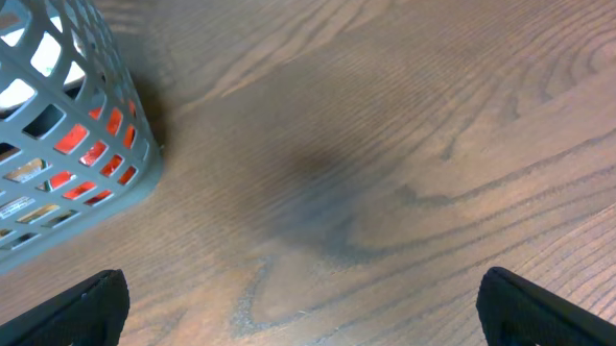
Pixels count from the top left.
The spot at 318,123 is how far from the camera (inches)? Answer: 13.1 in
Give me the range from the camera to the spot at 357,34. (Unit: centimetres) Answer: 36.9 cm
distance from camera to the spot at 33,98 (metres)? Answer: 0.178 m
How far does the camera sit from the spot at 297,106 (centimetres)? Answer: 34.3 cm
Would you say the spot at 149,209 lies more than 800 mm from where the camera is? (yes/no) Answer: No
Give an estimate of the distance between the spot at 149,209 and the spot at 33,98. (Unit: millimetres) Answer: 159 mm
